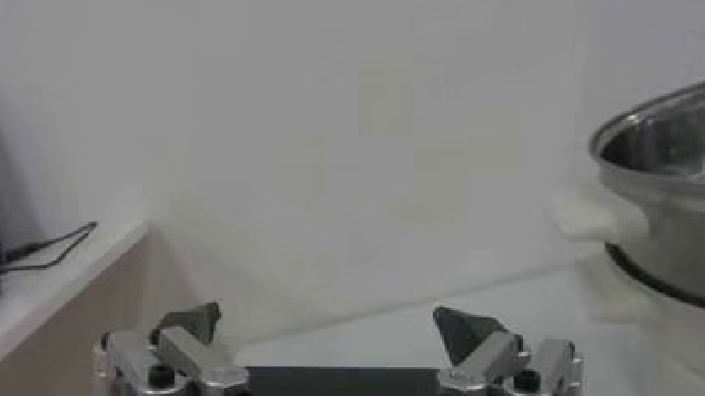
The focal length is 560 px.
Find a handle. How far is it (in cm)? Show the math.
Position in the image: (596, 216)
Edge pixels: (548, 209), (644, 217)
Apparent size = √((644 - 548)² + (217 - 209)²) = 96 px
True size ≈ 5.9 cm
Depth = focal length × true size / apparent size = 560 × 5.9 / 96 = 34.4 cm
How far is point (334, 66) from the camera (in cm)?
65.4
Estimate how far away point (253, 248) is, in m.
0.716
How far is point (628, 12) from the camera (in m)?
0.598
